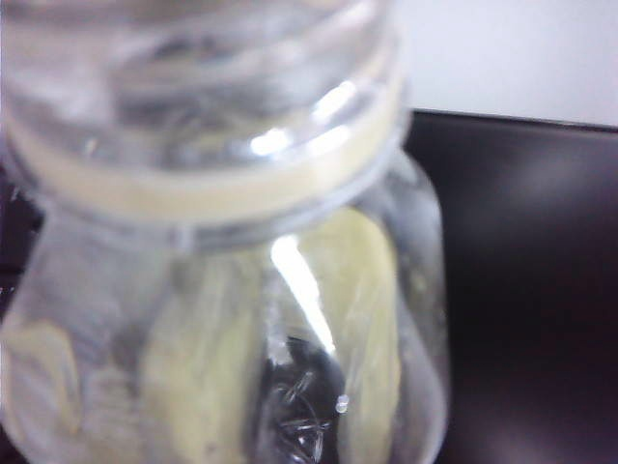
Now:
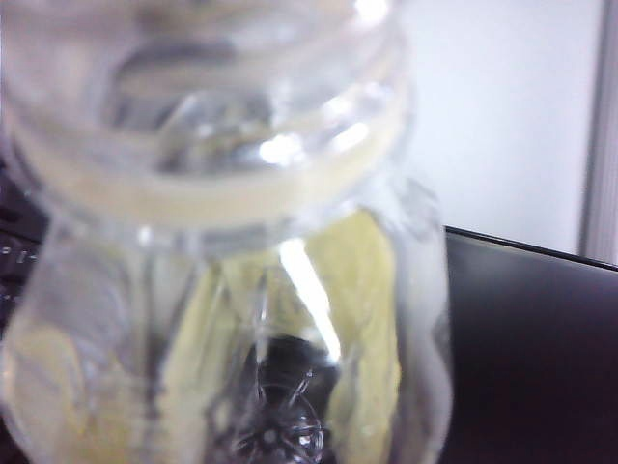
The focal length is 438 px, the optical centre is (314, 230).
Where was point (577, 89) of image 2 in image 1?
out of view
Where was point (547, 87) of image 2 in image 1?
out of view
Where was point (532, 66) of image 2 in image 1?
out of view
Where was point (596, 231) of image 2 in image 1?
out of view
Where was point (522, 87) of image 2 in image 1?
out of view
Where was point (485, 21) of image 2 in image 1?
out of view
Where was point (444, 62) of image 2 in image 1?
out of view
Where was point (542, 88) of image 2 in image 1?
out of view
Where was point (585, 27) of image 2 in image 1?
out of view
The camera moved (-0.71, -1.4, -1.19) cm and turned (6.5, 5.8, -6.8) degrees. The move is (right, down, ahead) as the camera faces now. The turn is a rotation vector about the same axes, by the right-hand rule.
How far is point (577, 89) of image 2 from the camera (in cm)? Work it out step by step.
Match in image 1: out of view, so can't triangulate
Depth by eye ≈ 36.7 cm
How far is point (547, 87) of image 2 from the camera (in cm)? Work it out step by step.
Match in image 1: out of view, so can't triangulate
Depth by eye ≈ 36.9 cm
